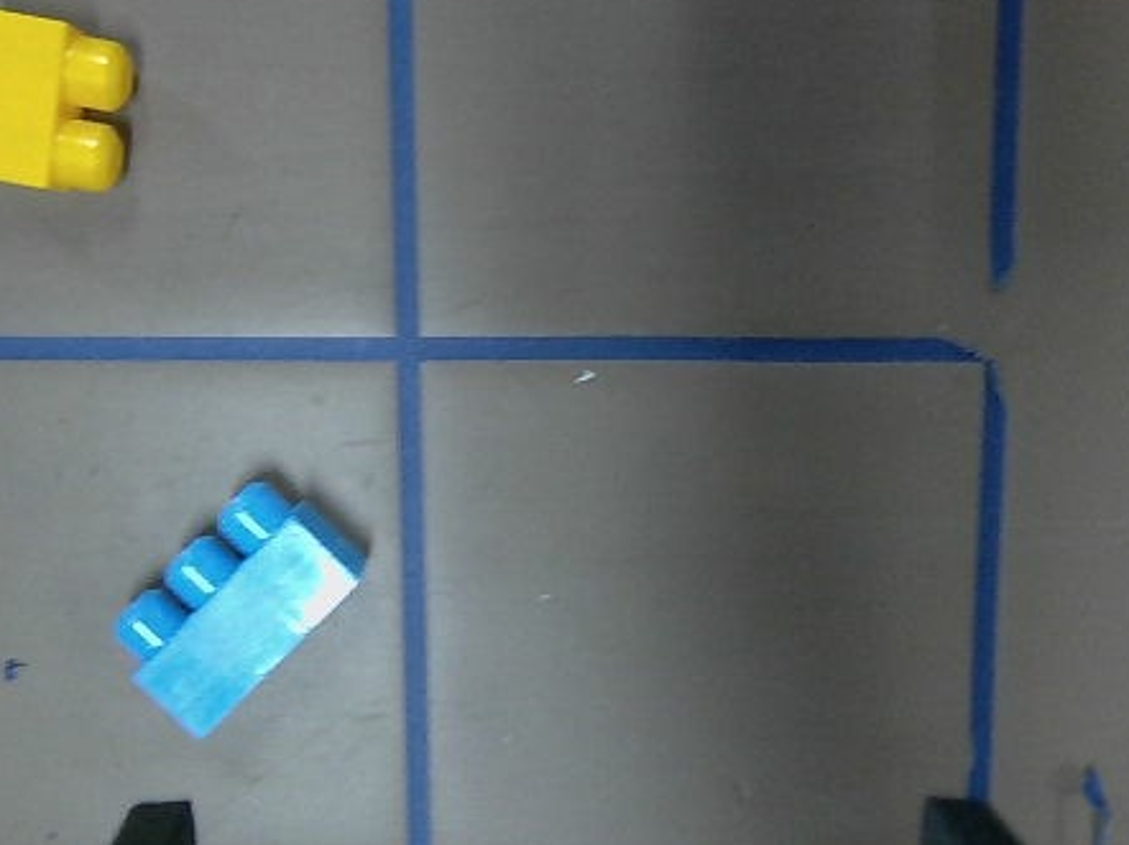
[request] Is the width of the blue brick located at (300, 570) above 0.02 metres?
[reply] Yes.
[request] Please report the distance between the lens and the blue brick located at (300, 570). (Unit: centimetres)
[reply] That's 46.8 centimetres.
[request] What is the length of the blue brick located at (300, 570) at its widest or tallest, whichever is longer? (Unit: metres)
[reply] 0.099 metres or so.
